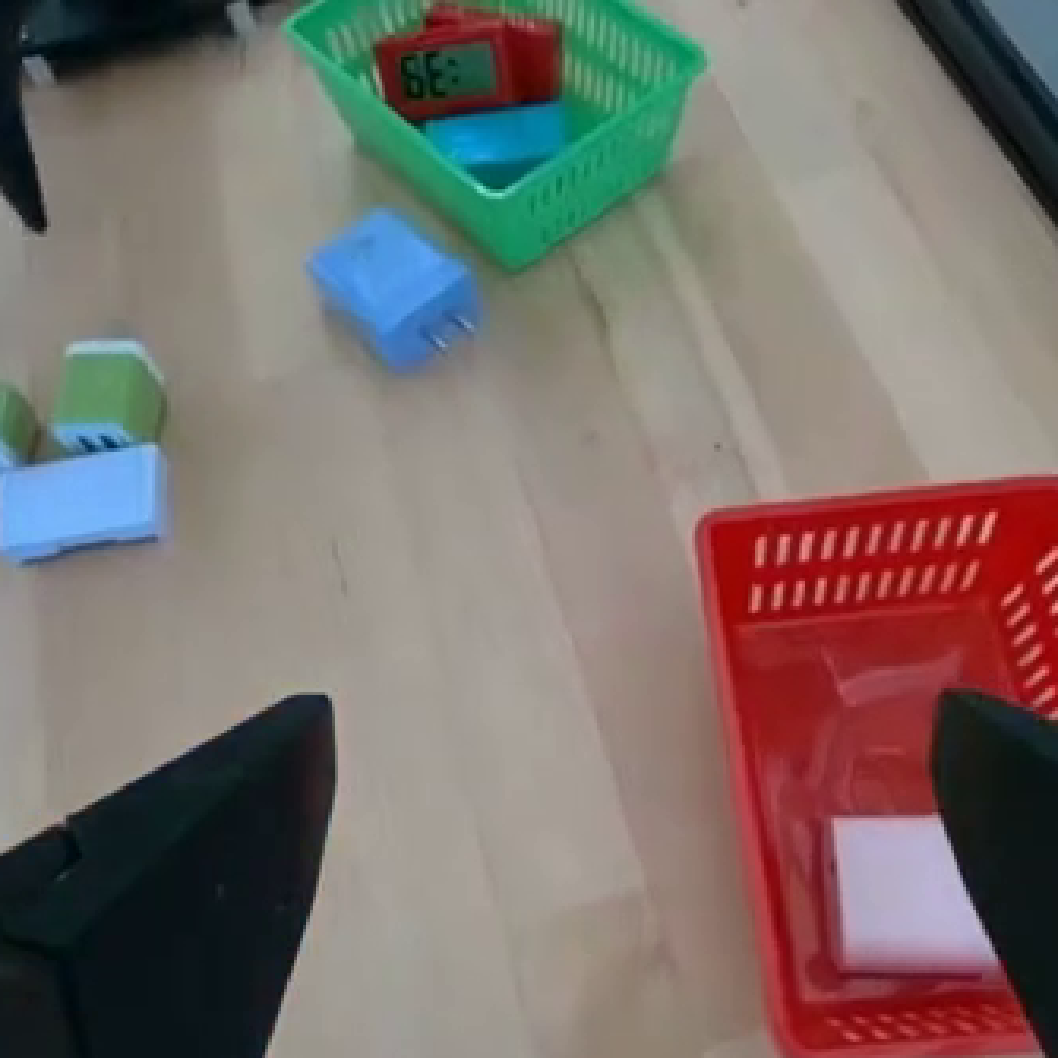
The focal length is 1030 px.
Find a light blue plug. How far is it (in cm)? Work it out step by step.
Position in the image: (390, 285)
Edges: (341, 231), (451, 340)
Apparent span = sqrt((451 - 341)^2 + (340 - 231)^2) = 155 px
Physical span: about 6.3 cm
Depth = focal length * physical span / apparent span = 1030 * 6.3 / 155 = 41.9 cm
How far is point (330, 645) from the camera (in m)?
0.366
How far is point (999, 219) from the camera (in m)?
0.425
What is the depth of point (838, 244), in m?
0.427
